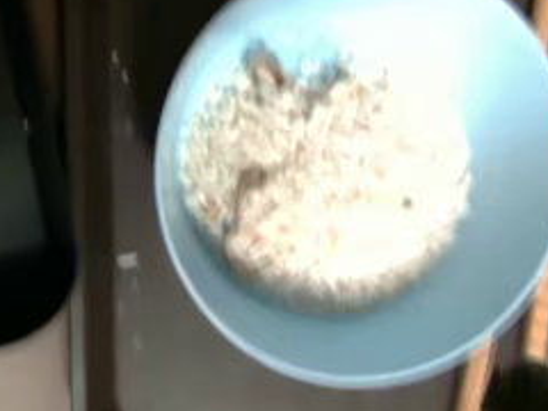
1. what is distance between the point at (373, 12) and the blue bowl located at (366, 163)
I need it in mm.
49
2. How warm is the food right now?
I can't tell its temperature from a photo.
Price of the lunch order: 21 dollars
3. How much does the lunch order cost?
21 dollars
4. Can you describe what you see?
I see a light blue bowl holding a pale, crumbly food that looks like rice or grains with darker bits, above a dark grey surface.
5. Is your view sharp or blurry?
It's blurry, and part of it is overexposed.
